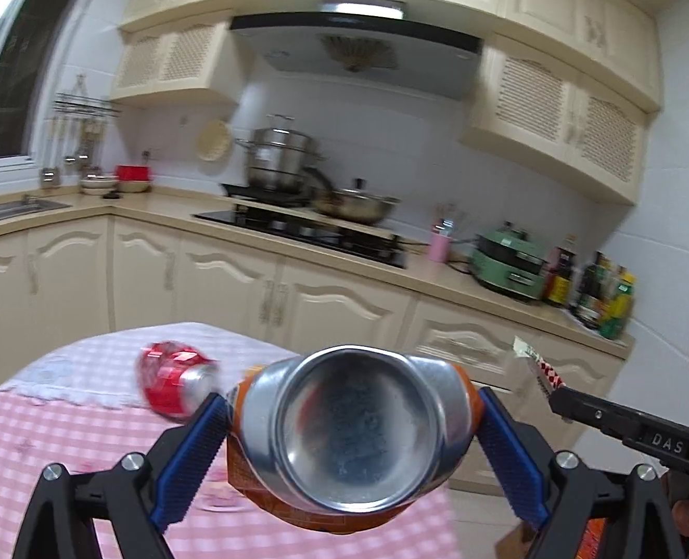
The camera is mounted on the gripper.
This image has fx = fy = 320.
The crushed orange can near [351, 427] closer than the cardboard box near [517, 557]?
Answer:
Yes.
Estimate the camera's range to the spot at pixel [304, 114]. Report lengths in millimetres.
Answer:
1367
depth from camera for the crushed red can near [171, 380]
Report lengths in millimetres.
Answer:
303
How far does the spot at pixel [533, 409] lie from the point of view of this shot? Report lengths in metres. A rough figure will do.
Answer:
0.88
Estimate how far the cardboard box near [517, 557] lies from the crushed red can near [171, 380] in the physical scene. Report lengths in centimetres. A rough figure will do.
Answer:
109
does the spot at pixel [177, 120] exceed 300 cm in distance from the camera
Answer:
No.
